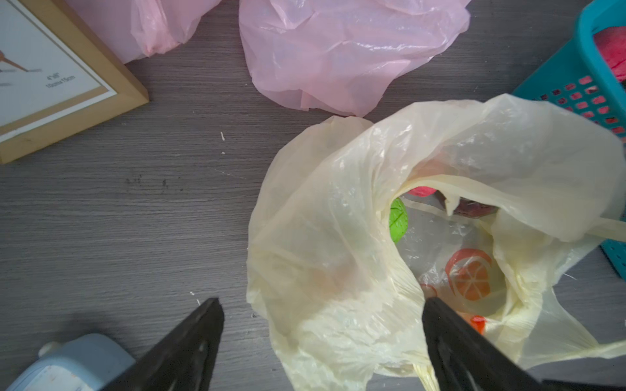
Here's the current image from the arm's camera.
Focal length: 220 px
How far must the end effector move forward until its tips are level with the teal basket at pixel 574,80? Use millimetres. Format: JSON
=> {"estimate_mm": 176}
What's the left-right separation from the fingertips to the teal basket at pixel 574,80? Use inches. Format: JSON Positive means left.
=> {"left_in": -10.1}
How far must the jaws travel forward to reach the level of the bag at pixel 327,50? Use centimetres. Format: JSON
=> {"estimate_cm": 15.5}
